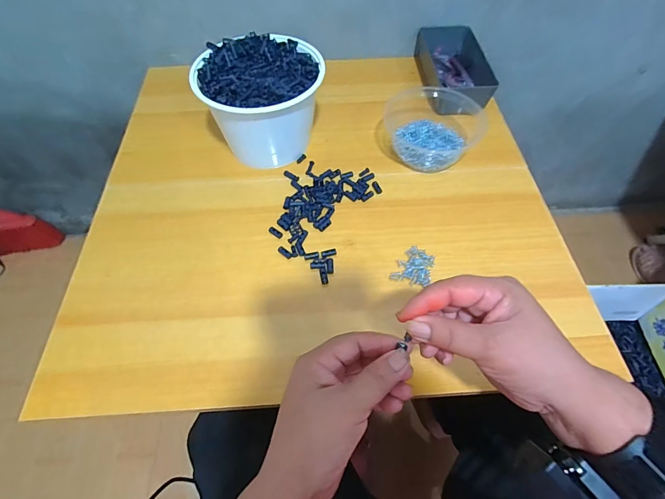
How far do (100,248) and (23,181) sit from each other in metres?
0.635

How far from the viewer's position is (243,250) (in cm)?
44.5

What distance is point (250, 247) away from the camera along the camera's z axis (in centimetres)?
44.7

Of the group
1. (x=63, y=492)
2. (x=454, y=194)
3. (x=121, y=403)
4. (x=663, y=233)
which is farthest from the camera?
(x=663, y=233)

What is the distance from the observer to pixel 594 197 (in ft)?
3.371

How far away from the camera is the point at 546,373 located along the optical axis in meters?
0.227

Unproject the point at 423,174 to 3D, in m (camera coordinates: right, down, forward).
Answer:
(0.128, -0.106, 0.518)

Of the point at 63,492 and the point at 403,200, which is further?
the point at 63,492

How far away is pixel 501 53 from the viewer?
0.667 metres

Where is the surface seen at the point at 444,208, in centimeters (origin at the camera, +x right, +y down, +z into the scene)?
(14.8, -5.4, 48.7)

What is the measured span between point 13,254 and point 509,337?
1.242 metres

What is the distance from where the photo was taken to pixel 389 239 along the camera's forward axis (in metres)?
0.458

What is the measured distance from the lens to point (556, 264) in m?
0.440

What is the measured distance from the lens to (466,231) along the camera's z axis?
47.2 centimetres

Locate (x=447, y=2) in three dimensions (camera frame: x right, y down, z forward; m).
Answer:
(0.190, -0.405, 0.602)

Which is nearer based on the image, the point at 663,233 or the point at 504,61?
the point at 504,61

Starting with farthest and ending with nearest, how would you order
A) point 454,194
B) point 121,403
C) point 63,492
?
point 63,492
point 454,194
point 121,403

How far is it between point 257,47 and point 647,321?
3.280 ft

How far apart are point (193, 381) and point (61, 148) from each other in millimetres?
729

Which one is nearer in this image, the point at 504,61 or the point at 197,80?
the point at 197,80

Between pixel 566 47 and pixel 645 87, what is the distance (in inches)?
9.10

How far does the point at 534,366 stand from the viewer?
228 mm

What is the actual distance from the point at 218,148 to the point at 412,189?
298 millimetres
